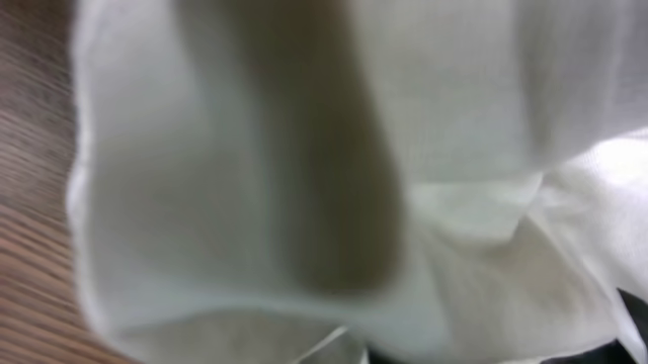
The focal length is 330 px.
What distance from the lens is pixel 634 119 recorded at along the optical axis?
139 mm

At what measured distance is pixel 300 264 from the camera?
0.147 meters

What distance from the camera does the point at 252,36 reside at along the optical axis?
0.392ft

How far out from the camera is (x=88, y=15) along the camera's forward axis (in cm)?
11.5

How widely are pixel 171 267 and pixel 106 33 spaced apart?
0.313 ft

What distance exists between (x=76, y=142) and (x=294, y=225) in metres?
0.093

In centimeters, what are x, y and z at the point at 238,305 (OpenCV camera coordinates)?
(-3.8, 5.8, 15.2)

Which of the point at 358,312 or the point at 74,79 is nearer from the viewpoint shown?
the point at 74,79

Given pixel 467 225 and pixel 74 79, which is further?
pixel 467 225

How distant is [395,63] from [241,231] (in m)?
0.092

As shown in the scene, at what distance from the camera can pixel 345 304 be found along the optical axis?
0.155 m

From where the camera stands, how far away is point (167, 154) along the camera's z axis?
129mm

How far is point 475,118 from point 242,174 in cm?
9.8

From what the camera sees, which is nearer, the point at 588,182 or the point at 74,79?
the point at 74,79

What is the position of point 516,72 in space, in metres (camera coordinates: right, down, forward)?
(0.080, -0.045, 0.133)

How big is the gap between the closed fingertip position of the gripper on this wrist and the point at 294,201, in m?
0.051

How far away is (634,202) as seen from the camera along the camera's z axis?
15.0 cm

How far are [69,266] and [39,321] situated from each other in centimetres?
3.4

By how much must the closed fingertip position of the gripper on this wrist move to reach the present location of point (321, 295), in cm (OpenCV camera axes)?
(0.0, 1.9, 5.8)

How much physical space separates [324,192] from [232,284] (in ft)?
0.197

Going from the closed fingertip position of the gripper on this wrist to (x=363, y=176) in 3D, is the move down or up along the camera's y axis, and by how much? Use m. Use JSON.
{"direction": "up", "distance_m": 0.037}

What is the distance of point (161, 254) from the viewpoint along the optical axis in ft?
0.462

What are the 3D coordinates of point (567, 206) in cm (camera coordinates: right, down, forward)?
(11.3, 1.2, 15.0)

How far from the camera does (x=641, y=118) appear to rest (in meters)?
0.138

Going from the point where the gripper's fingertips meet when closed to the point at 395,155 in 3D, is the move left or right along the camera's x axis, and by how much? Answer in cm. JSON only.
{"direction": "right", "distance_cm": 3.1}
